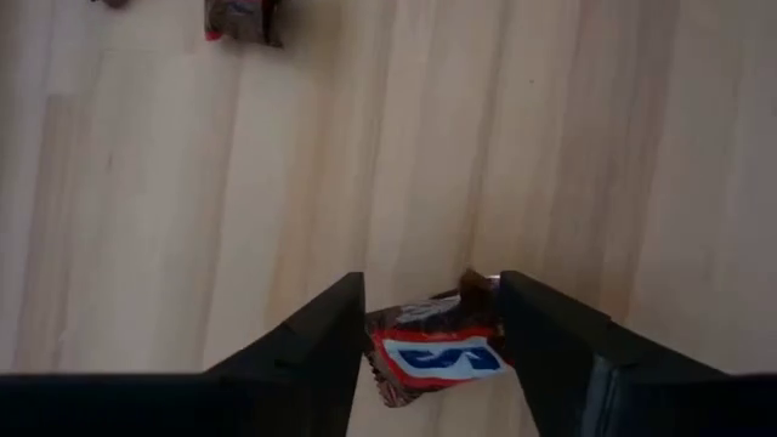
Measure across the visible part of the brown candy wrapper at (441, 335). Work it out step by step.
Actual size: about 4.0 cm
Opposite edges: (369, 361), (496, 317)
Apparent size = sqrt((496 - 369)^2 + (361 - 317)^2) = 134 px
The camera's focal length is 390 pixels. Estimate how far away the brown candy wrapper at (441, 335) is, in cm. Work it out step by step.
Distance = focal length * actual size / apparent size = 390 * 4.0 / 134 = 11.6 cm
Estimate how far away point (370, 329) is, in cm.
11.3
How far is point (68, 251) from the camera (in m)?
0.162
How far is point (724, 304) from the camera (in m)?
0.112
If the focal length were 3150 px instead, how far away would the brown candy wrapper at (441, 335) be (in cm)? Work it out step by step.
Distance = focal length * actual size / apparent size = 3150 * 4.0 / 134 = 94.0 cm
